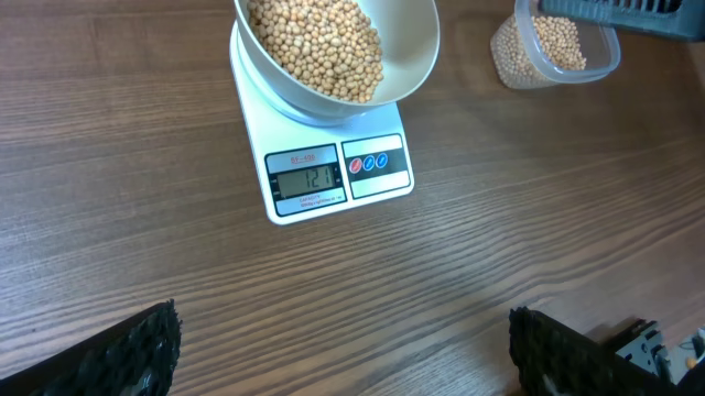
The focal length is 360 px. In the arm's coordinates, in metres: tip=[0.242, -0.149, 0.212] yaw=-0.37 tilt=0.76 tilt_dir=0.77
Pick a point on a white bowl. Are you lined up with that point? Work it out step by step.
White bowl: pixel (404, 18)
Where the gripper would land if lowered vertically: (253, 291)
Gap right in the image: about 0.107 m
Gap up in the image: about 0.241 m
Image right, in the arm's axes = (cos(yaw), sin(yaw)) = (cos(-0.37), sin(-0.37)) = (0.932, -0.362)
Image up, in the arm's axes = (-sin(yaw), cos(yaw)) = (0.362, 0.932)
Move = gap right * image right + gap up * image up = 0.107 * (0.932, -0.362) + 0.241 * (0.362, 0.932) = (0.187, 0.186) m
New position = tip + move = (0.242, -0.149) + (0.187, 0.186) = (0.429, 0.037) m
Length of the move = sqrt(0.187^2 + 0.186^2) = 0.264 m
Lined up (within 0.02 m)? 0.264 >= 0.02, so no
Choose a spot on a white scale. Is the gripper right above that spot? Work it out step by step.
White scale: pixel (334, 165)
Where the gripper would land if lowered vertically: (253, 291)
Gap right in the image: about 0.063 m
Gap up in the image: about 0.112 m
Image right, in the arm's axes = (cos(yaw), sin(yaw)) = (cos(-0.37), sin(-0.37)) = (0.932, -0.362)
Image up, in the arm's axes = (-sin(yaw), cos(yaw)) = (0.362, 0.932)
Move = gap right * image right + gap up * image up = 0.063 * (0.932, -0.362) + 0.112 * (0.362, 0.932) = (0.099, 0.082) m
New position = tip + move = (0.242, -0.149) + (0.099, 0.082) = (0.341, -0.067) m
Length of the move = sqrt(0.099^2 + 0.082^2) = 0.129 m
Lined up (within 0.02 m)? 0.129 >= 0.02, so no
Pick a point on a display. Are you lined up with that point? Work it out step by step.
Display: pixel (310, 180)
Where the gripper would land if lowered vertically: (253, 291)
Gap right in the image: about 0.040 m
Gap up in the image: about 0.096 m
Image right, in the arm's axes = (cos(yaw), sin(yaw)) = (cos(-0.37), sin(-0.37)) = (0.932, -0.362)
Image up, in the arm's axes = (-sin(yaw), cos(yaw)) = (0.362, 0.932)
Move = gap right * image right + gap up * image up = 0.040 * (0.932, -0.362) + 0.096 * (0.362, 0.932) = (0.072, 0.075) m
New position = tip + move = (0.242, -0.149) + (0.072, 0.075) = (0.314, -0.074) m
Length of the move = sqrt(0.072^2 + 0.075^2) = 0.104 m
Lined up (within 0.02 m)? 0.104 >= 0.02, so no
